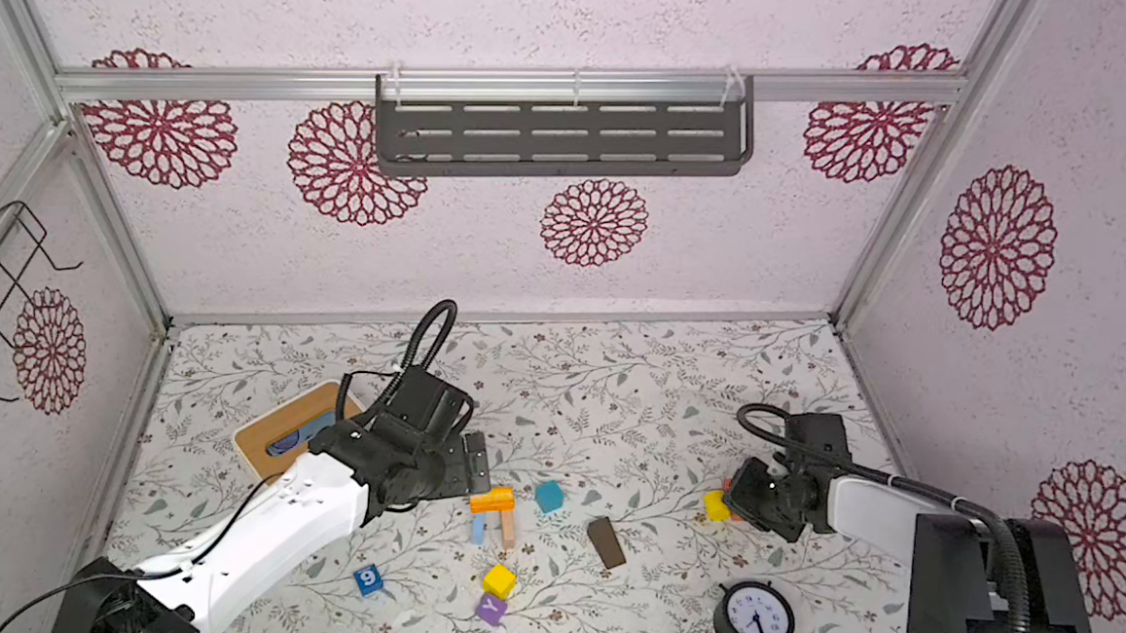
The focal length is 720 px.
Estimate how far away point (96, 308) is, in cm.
108.9
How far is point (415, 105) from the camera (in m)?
0.953
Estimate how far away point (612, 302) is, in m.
1.280
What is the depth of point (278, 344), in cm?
120.6
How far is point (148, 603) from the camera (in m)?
0.461
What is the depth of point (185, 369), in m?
1.177
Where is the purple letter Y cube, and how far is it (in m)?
(490, 608), 0.903 m
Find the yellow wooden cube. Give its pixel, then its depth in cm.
(500, 582), 91.4 cm
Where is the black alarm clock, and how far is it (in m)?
(753, 620), 0.875 m
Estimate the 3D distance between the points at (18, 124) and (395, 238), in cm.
52.0
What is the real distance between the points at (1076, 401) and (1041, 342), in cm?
8.6
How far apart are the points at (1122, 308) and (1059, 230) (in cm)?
14.0
